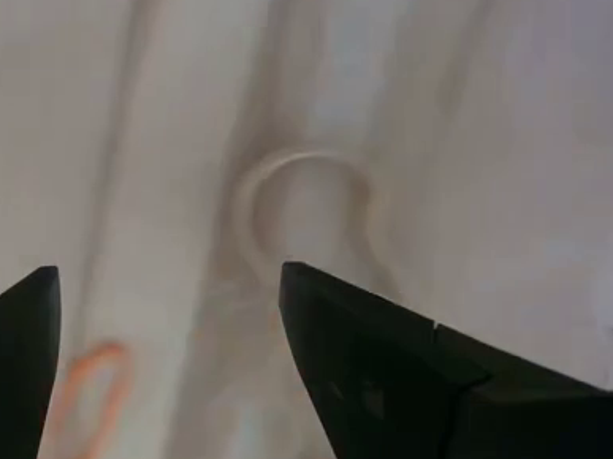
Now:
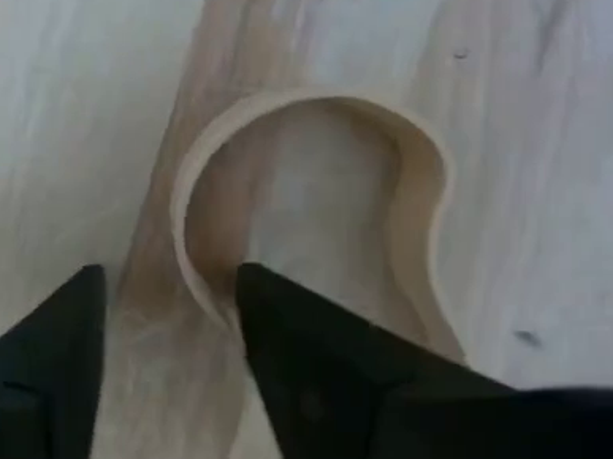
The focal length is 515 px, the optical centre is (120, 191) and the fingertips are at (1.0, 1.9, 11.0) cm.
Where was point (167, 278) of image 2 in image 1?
[235, 255]
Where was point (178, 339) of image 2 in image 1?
[244, 289]
